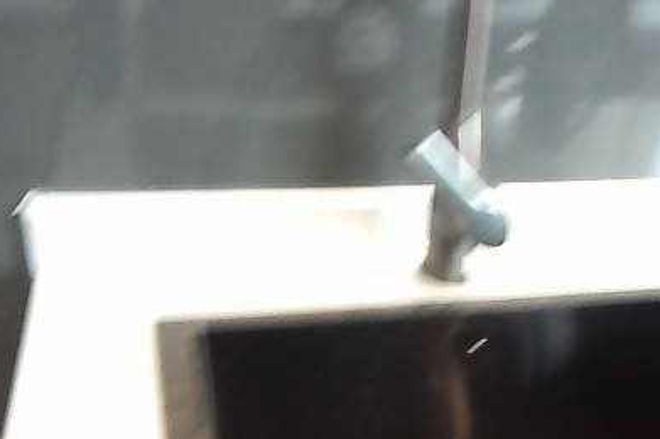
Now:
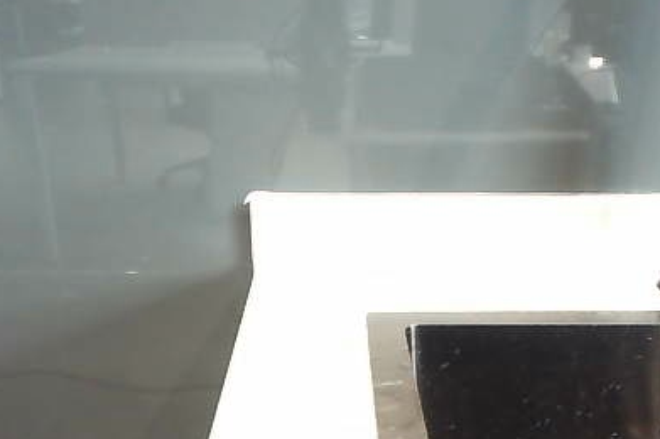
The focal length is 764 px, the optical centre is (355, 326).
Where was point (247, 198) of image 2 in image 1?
[26, 200]
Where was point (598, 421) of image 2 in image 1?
[369, 398]
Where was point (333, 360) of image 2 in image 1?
[122, 371]
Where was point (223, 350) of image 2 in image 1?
[13, 351]
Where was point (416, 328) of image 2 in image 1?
[202, 331]
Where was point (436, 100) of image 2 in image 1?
[211, 104]
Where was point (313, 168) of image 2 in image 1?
[92, 169]
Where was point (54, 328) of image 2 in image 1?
out of view
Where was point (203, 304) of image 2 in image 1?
out of view
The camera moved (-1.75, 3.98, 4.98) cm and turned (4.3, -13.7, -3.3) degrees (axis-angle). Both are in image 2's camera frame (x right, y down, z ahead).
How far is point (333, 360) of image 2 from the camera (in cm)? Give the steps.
Match in image 1: (122, 371)
Lens distortion: small
Corrected for the turn = (122, 371) rotated by (-4.3, 13.7, 3.3) degrees = (307, 418)
Disparity in y = 418 - 360 = 58 px
Pixels from centre = 418 - 326 = 92 px
Depth = (focal length × move down - pixels from centre × move ahead) / disparity = (764 × 3.98 - 92 × 4.98) / 58 = (3040.72 - 458.16) / 58 = 2582.56 / 58 = 44.5 cm
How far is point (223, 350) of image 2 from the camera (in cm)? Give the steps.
Match in image 1: (13, 351)
Lens distortion: small
Corrected for the turn = (13, 351) rotated by (-4.3, 13.7, 3.3) degrees = (211, 392)
Disparity in y = 392 - 350 = 42 px
Pixels from centre = 392 - 326 = 66 px
Depth = (focal length × move down - pixels from centre × move ahead) / disparity = (764 × 3.98 - 66 × 4.98) / 42 = (3040.72 - 328.68) / 42 = 2712.04 / 42 = 64.6 cm
